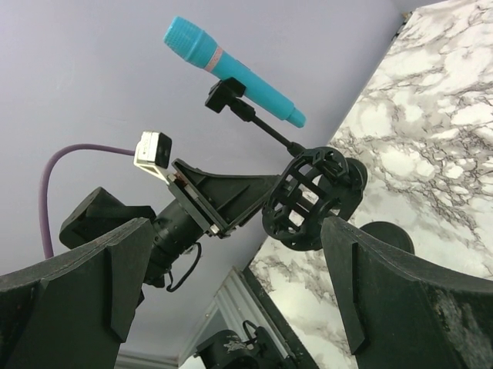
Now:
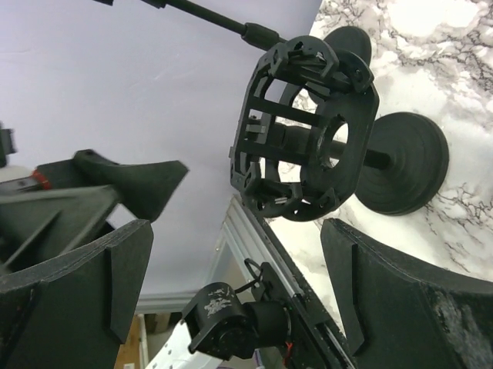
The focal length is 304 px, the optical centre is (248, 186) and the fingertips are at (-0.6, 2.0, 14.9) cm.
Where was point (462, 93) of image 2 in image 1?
[426, 214]
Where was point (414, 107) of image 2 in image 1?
[395, 217]
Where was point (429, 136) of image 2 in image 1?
[403, 239]
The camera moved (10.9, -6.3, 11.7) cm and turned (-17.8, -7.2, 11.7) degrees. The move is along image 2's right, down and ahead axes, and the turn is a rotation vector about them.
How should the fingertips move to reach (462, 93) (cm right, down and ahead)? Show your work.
Same point in image 1: (426, 214)
Lens distortion: small, but there's too little parallax to triangulate reliably
Estimated depth: about 27.2 cm
Right of the camera: about 19.5 cm
Down from the camera: about -8.5 cm
From the fingertips = (right, down, depth) - fingertips = (19.5, -8.5, 27.2) - (-0.6, 2.0, 14.9) = (20.1, -10.5, 12.3) cm
Between the fingers? no
